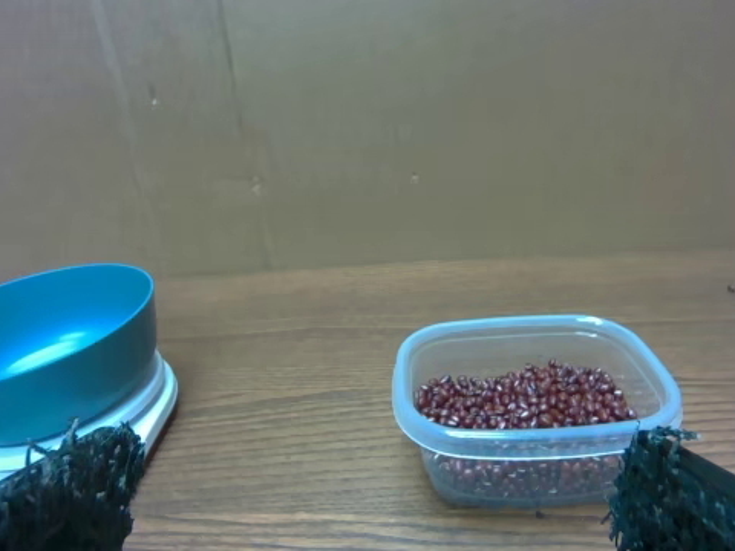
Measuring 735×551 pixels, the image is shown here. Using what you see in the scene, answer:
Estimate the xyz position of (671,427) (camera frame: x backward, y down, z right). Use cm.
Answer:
(-24.9, 7.8, 15.6)

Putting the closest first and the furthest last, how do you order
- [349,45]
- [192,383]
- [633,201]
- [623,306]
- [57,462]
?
[57,462]
[192,383]
[623,306]
[349,45]
[633,201]

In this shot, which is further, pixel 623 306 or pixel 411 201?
pixel 411 201

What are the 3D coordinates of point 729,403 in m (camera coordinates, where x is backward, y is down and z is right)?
(-0.354, 0.094, 0.266)

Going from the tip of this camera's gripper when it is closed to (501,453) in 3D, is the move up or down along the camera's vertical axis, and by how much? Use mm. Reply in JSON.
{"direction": "down", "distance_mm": 56}

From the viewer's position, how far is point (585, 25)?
504mm

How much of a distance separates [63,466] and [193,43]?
0.563 metres

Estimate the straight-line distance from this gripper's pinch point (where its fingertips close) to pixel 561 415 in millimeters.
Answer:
233

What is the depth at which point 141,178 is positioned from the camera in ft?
2.018

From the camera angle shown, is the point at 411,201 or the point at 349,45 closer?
the point at 349,45

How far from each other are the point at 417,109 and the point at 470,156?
0.082 m

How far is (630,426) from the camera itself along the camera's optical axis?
0.817 ft

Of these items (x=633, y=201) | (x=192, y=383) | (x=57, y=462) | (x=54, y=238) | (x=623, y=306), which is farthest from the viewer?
(x=54, y=238)

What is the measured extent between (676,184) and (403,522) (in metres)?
0.506

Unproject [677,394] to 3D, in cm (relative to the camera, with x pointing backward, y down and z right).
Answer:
(-26.3, 6.4, 16.8)

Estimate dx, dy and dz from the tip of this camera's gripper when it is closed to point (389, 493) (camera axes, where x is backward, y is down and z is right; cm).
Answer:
(-22.0, 10.4, 1.1)

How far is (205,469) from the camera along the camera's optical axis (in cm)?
35.1

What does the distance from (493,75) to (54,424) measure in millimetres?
505

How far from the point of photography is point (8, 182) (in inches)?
24.85

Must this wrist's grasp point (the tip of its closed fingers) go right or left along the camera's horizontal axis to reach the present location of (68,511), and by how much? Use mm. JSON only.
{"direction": "left", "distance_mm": 49}

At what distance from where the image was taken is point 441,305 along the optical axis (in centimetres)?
52.6

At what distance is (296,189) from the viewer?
60.6 centimetres

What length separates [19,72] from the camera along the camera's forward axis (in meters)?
0.571

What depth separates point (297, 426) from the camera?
0.380 metres

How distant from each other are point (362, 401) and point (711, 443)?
246mm

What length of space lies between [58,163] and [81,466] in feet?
2.138

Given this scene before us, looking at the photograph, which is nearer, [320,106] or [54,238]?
[320,106]
